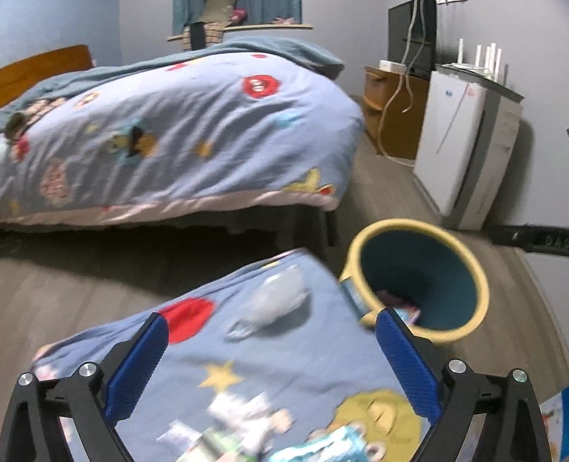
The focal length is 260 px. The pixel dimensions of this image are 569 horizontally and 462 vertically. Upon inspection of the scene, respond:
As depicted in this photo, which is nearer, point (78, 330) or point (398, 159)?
point (78, 330)

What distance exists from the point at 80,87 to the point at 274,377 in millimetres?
1178

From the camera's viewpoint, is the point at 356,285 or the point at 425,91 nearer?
the point at 356,285

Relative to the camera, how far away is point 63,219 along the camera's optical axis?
0.597 meters

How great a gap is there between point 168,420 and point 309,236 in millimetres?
475

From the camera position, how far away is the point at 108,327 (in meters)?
0.299

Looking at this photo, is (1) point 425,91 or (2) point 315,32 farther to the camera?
(2) point 315,32

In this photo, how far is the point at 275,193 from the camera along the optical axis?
41.9 cm

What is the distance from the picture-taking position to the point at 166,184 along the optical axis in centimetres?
51.7

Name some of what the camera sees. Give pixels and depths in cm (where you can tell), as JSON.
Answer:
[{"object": "blue cartoon quilt", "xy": [307, 367], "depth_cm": 28.7}, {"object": "wooden cabinet", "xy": [391, 115], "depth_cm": 122.2}, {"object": "clear crumpled plastic bag", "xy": [273, 300]}]

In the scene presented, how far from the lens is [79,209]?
56.9 cm

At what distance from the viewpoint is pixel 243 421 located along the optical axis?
0.223 metres

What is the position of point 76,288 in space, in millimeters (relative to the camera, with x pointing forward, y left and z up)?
(625, 668, -178)

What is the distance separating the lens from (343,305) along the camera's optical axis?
0.356 m

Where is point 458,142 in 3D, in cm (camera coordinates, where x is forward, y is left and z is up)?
(73.1, -61.6, 31.6)

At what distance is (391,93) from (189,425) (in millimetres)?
1507

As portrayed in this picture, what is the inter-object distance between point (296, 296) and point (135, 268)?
1.982 feet

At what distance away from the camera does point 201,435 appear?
7.86 inches
